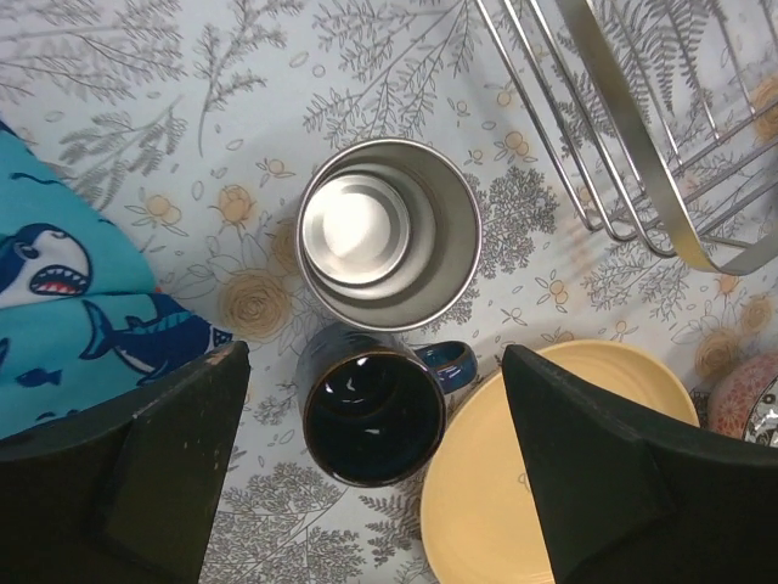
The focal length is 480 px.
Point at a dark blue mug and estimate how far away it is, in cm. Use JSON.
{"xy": [371, 392], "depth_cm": 26.0}
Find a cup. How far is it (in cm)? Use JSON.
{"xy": [387, 231], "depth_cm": 27.4}
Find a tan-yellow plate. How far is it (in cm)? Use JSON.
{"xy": [481, 535], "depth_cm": 31.2}
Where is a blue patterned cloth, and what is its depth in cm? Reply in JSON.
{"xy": [88, 331], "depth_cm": 20.2}
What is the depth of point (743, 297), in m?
0.339
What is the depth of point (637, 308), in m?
0.320
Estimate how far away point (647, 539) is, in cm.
7.1
